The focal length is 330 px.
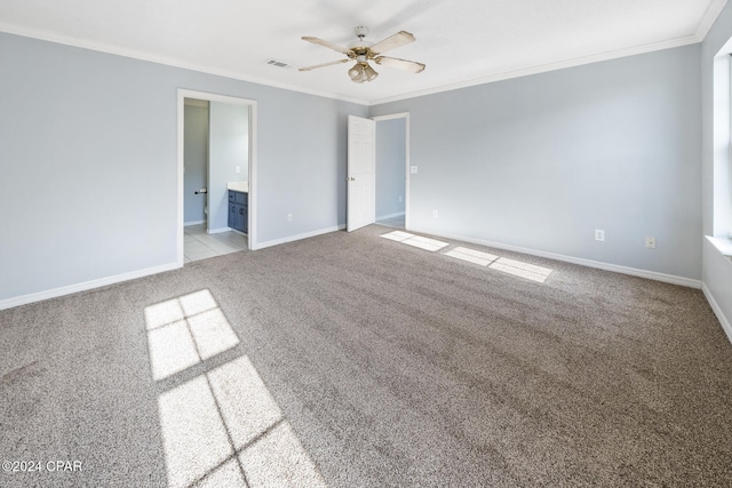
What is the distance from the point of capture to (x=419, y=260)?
4352mm

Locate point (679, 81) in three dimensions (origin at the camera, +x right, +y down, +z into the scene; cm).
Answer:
(310, -161, 325)

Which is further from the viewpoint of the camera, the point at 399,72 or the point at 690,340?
the point at 399,72

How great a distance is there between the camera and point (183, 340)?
2371 millimetres

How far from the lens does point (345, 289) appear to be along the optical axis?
3340 mm

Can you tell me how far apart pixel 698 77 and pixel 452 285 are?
10.1 ft

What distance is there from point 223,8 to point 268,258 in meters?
2.76

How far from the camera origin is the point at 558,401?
1.73 metres

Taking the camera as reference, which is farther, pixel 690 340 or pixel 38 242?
pixel 38 242

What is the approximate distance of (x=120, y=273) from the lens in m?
3.60

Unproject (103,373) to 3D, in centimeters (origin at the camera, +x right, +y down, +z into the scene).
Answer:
(-158, 78, 197)

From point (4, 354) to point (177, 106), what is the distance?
114 inches

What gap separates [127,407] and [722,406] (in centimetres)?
304

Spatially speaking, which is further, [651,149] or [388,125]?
[388,125]

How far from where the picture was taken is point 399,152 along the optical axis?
754 centimetres

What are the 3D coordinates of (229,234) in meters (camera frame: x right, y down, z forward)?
(-2.50, -0.17, 6.00)

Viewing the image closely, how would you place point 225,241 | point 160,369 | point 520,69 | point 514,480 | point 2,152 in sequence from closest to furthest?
point 514,480, point 160,369, point 2,152, point 520,69, point 225,241

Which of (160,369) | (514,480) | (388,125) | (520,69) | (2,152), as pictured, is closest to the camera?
(514,480)

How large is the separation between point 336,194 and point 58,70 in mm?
3848

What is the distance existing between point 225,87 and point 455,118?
3311 mm

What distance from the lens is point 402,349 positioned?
2256mm

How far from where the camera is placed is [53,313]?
2.79 metres

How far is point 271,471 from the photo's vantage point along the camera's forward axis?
1323 mm
